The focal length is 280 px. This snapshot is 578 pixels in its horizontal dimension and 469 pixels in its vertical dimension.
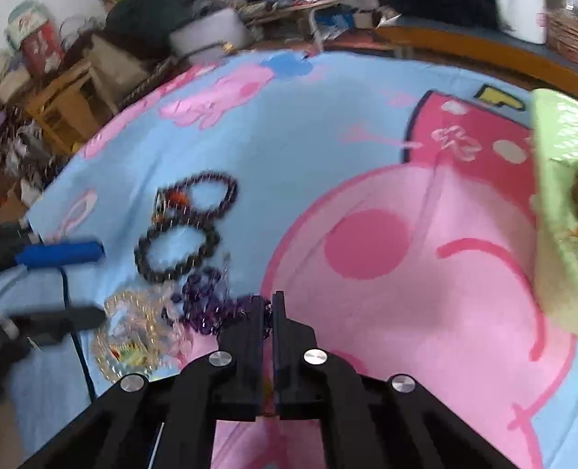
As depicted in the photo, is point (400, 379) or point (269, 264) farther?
point (269, 264)

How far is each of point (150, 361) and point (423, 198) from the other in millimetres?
186

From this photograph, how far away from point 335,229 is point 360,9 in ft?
6.47

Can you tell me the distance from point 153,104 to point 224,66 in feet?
0.48

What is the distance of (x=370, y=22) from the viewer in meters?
1.35

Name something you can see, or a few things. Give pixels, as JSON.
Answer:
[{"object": "purple crystal strand", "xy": [215, 302]}]

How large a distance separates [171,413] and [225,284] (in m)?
0.10

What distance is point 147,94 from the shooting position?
1272mm

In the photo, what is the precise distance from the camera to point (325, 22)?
57.33 inches

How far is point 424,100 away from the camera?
0.23 meters

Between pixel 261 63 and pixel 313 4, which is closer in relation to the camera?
pixel 261 63

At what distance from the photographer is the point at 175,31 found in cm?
116.9

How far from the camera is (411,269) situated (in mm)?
131

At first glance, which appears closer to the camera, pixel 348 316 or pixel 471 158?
pixel 348 316

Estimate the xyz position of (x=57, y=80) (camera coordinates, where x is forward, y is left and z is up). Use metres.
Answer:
(0.866, 1.118, 0.768)

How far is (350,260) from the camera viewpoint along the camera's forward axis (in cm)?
14.4

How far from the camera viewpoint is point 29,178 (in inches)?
43.58

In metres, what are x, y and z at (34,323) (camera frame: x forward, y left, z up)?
(0.083, 0.114, -0.041)
